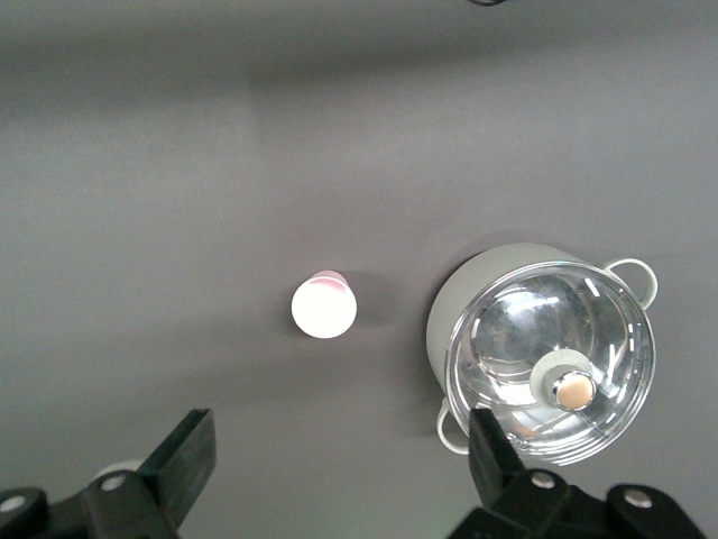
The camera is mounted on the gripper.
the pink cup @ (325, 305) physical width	7.9 cm
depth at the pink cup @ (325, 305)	52.3 cm
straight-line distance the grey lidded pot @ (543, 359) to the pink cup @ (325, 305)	24.9 cm
